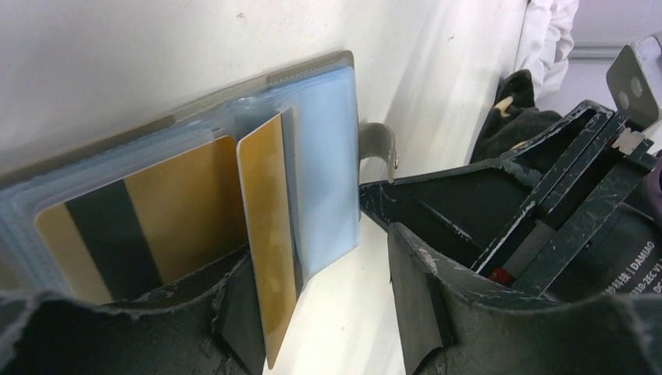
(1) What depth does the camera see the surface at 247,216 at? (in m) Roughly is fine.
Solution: 0.10
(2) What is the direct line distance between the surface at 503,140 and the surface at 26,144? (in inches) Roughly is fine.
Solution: 19
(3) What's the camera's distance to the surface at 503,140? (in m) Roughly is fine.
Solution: 0.46
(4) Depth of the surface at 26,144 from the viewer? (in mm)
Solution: 75
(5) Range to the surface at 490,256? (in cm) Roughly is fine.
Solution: 15
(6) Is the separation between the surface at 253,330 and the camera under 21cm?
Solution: yes
